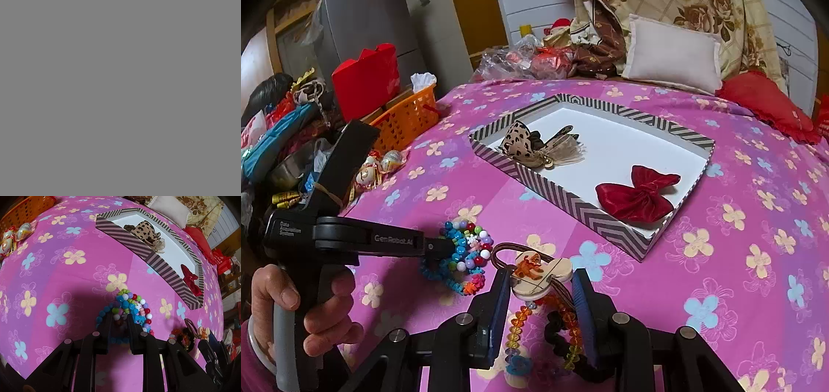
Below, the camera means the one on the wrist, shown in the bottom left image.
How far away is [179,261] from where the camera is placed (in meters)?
0.235

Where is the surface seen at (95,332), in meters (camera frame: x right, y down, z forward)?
(-0.021, 0.034, 0.076)

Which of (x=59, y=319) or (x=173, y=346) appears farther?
(x=59, y=319)

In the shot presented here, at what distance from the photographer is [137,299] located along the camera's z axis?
0.462 feet

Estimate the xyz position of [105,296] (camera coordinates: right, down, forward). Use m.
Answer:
(-0.020, 0.002, 0.138)

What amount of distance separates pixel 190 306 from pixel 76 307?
24.8cm

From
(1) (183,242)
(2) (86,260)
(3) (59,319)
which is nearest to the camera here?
(3) (59,319)

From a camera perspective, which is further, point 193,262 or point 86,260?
point 193,262

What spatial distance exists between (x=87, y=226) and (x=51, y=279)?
0.156 metres

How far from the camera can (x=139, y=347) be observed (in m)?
0.065

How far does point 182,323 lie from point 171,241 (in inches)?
11.30

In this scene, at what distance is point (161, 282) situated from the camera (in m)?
0.180

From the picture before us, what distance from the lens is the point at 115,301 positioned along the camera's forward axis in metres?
0.126

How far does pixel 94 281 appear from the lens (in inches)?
5.49

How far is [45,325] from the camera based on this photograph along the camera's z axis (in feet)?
0.319

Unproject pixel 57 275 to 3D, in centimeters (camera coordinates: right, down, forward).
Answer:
(-9.9, -3.1, 12.4)

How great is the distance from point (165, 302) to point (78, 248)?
199 millimetres

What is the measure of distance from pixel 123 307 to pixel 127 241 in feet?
0.434

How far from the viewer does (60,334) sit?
0.102 m

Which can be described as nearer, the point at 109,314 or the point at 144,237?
the point at 109,314

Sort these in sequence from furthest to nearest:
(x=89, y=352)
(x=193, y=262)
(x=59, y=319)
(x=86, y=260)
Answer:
(x=193, y=262) > (x=86, y=260) > (x=59, y=319) > (x=89, y=352)

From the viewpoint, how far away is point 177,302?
18.0cm

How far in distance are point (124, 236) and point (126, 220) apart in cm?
13.7
